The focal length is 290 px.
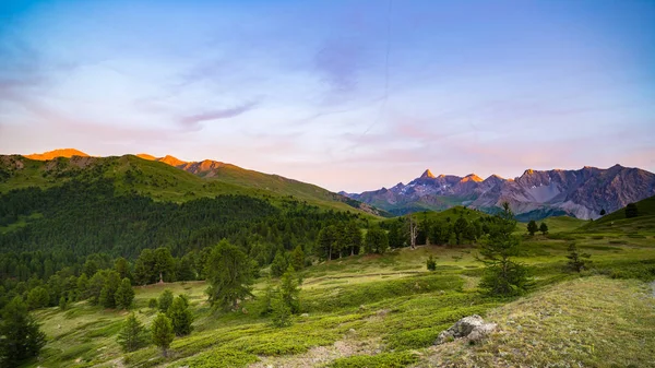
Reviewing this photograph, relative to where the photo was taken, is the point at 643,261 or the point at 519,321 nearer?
the point at 519,321

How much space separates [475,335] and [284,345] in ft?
56.1

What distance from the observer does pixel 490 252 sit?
36094 mm

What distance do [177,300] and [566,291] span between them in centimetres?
5948

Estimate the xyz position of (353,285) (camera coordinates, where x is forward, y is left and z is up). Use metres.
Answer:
(63.38, -5.65, -22.36)

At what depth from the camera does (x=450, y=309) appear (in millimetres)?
33531

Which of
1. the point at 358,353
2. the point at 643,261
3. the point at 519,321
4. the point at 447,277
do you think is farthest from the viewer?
the point at 447,277

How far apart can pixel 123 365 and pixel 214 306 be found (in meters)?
25.2

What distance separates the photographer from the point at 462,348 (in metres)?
18.8

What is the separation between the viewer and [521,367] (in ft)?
48.6

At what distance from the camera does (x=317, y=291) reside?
65250mm

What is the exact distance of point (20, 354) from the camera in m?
61.8

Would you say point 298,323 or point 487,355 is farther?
point 298,323

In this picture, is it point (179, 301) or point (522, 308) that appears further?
point (179, 301)

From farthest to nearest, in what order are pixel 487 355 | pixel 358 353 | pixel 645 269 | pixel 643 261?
pixel 643 261, pixel 645 269, pixel 358 353, pixel 487 355

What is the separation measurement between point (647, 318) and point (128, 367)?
173ft

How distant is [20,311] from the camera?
62.3 meters

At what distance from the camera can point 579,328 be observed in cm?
1894

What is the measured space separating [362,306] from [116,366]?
36.0 metres

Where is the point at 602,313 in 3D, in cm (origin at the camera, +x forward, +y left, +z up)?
(2159, -2061, -975)

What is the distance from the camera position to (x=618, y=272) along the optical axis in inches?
1457

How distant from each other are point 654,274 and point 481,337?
32.5 meters

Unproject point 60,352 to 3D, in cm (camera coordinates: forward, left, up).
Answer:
(6228, 5778, -3639)
